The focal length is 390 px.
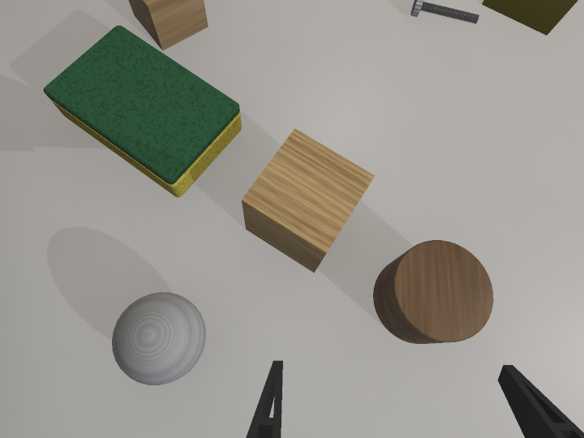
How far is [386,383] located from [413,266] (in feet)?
0.207

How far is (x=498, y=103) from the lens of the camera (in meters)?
0.256

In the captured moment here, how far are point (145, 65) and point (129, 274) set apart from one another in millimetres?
114

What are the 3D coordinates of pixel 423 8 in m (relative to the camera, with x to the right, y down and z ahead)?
(0.089, -0.143, 0.267)

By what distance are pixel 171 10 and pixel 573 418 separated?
308mm

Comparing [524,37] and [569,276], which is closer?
[569,276]

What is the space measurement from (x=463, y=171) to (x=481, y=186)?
14mm

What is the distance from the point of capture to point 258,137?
9.28 inches

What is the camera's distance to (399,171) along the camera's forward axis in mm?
235

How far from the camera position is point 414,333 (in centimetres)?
17.7

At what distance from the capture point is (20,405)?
0.599ft

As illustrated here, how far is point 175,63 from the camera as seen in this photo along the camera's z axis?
0.219 meters

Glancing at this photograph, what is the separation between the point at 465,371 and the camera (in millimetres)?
200

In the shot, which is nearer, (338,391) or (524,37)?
(338,391)

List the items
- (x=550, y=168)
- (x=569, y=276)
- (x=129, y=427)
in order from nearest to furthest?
(x=129, y=427) → (x=569, y=276) → (x=550, y=168)

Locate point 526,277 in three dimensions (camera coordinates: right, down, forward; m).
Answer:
(0.130, 0.033, 0.219)

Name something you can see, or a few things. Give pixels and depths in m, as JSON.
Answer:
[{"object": "ball", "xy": [159, 338], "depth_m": 0.159}, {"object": "cylinder", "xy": [434, 294], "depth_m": 0.176}, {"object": "bolt", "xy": [443, 11], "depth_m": 0.267}, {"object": "cube", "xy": [303, 199], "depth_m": 0.177}, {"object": "sponge", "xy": [147, 109], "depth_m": 0.209}]

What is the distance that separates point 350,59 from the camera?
10.20 inches
